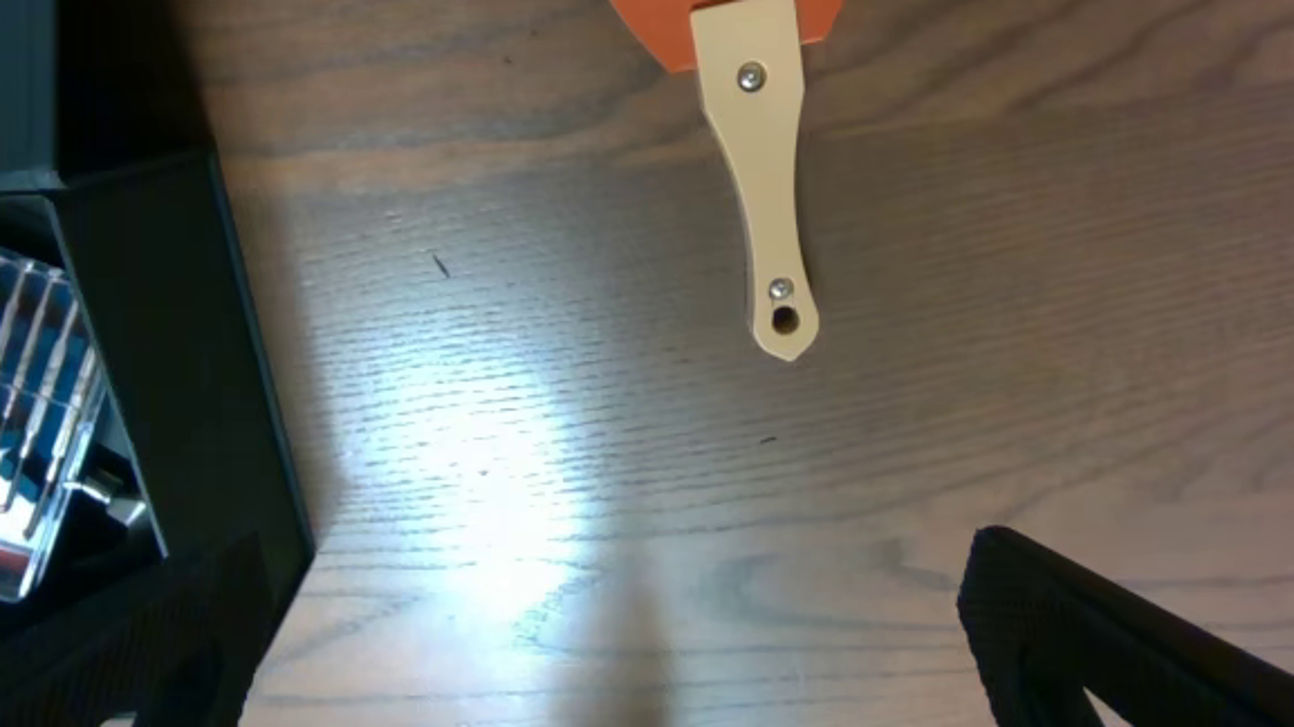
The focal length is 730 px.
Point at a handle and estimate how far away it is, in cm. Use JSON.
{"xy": [743, 30], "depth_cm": 23.2}
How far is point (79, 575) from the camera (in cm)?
29.8
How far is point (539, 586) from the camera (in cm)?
32.9
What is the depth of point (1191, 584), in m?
0.335
